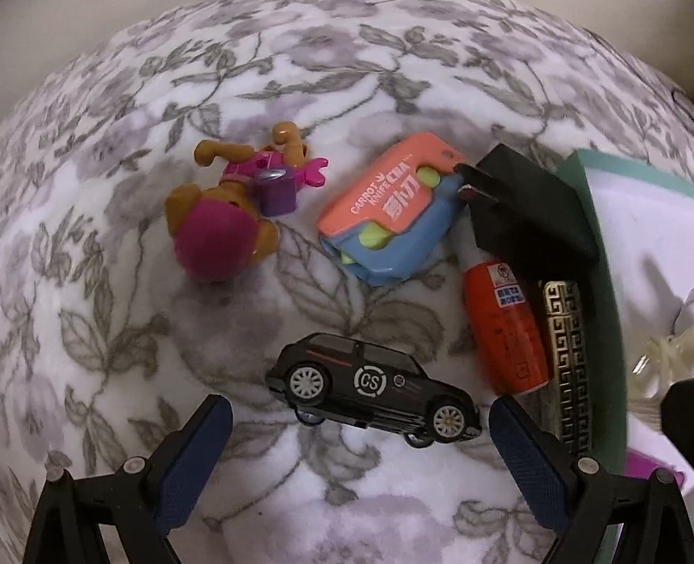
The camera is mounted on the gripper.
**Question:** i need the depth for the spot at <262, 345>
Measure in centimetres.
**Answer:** I'd say 12.3 centimetres.

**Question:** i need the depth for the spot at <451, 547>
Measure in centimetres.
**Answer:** I'd say 9.3 centimetres.

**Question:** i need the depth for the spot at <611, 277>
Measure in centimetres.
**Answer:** I'd say 9.4 centimetres.

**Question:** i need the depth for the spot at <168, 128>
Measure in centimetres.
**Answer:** I'd say 16.4 centimetres.

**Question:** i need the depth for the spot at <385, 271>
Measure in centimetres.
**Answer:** I'd say 11.4 centimetres.

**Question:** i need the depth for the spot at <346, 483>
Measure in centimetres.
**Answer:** I'd say 10.5 centimetres.

